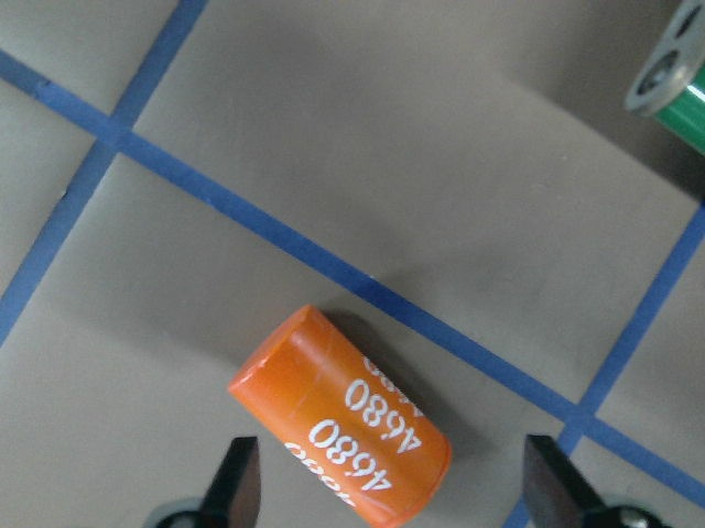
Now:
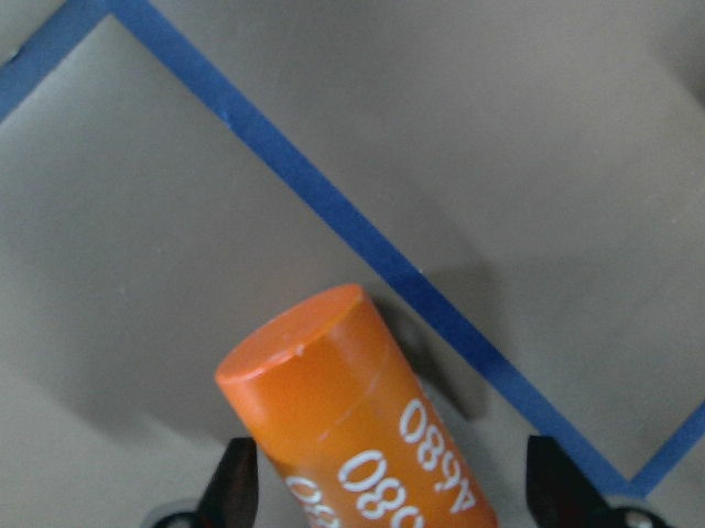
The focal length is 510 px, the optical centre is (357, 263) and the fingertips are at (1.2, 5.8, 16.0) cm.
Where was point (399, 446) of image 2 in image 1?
[347, 414]
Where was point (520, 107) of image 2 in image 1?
[417, 141]
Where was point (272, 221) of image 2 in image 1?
[257, 265]
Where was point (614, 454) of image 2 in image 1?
[558, 385]
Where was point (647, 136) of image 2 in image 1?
[520, 139]
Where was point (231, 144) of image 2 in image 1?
[217, 218]
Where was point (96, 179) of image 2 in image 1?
[133, 262]
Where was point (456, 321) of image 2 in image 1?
[407, 308]
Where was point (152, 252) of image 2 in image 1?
[180, 304]
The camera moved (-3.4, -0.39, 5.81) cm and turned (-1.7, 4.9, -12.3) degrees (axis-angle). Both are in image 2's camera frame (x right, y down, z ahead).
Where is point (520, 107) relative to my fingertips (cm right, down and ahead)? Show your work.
Match in image 1: (417, 141)
Lens distortion: small
With the camera's turn undone = (417, 141) rotated by (1.7, -4.9, 12.3) degrees = (400, 137)
Shift in x = 400 - 520 = -120 px
Pixels from centre = 400 - 357 = 43 px
Depth = (focal length * move right - pixels from centre * move ahead) / shift = (510 * (-3.4) - 43 * 5.81) / (-120) = (-1734 - 249.83) / (-120) = -1983.83 / (-120) = 16.5 cm
Right of the camera = (x - centre x) * depth / focal length = (520 - 357) * 16.5 / 510 = 5.3 cm
Down from the camera = (y - centre y) * depth / focal length = (107 - 263) * 16.5 / 510 = -5.0 cm
Offset = (right, down, depth) - fingertips = (5.3, -5.0, 16.5) - (1.2, 5.8, 16.0) = (4.1, -10.8, 0.5) cm
Between the fingers? no
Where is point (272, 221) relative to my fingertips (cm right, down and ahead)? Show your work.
Match in image 1: (257, 265)
Lens distortion: small
With the camera's turn undone = (257, 265) rotated by (1.7, -4.9, 12.3) degrees = (215, 223)
Shift in x = 215 - 272 = -57 px
Pixels from centre = 215 - 357 = -142 px
Depth = (focal length * move right - pixels from centre * move ahead) / shift = (510 * (-3.4) - (-142) * 5.81) / (-57) = (-1734 - (-825.02)) / (-57) = -908.98 / (-57) = 15.9 cm
Right of the camera = (x - centre x) * depth / focal length = (272 - 357) * 15.9 / 510 = -2.6 cm
Down from the camera = (y - centre y) * depth / focal length = (221 - 263) * 15.9 / 510 = -1.3 cm
Offset = (right, down, depth) - fingertips = (-2.6, -1.3, 15.9) - (1.2, 5.8, 16.0) = (-3.8, -7.1, -0.1) cm
Between the fingers? no
